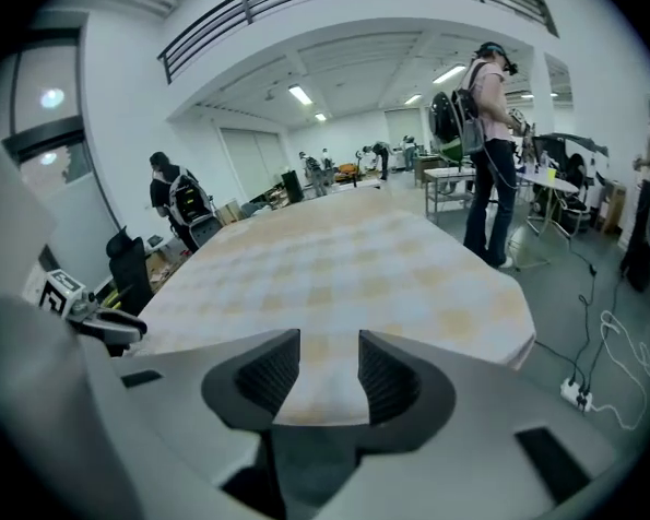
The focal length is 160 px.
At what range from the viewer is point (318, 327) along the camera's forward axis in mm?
189

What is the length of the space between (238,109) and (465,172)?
4523 mm

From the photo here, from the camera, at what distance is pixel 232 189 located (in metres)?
2.883

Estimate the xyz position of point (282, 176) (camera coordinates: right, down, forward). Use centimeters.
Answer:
(-137.7, -265.6, 482.9)

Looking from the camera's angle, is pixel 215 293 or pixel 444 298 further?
pixel 215 293

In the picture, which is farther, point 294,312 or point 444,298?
point 294,312

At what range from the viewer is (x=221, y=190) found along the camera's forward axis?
102.80 inches

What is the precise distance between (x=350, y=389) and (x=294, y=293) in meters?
0.153

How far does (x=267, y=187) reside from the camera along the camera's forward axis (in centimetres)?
440.0

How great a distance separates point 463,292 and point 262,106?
4901 mm

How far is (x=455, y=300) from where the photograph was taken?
0.159 meters

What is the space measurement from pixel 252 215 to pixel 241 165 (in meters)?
1.493

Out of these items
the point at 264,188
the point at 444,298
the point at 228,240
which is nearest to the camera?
the point at 444,298

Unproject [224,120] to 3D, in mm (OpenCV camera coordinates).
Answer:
(-2160, -2902, 2507)

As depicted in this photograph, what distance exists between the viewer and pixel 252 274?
316 mm

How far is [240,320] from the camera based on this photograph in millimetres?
225

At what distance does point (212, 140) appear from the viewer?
231.3cm

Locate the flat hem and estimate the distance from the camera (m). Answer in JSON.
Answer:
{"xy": [311, 402], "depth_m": 0.125}
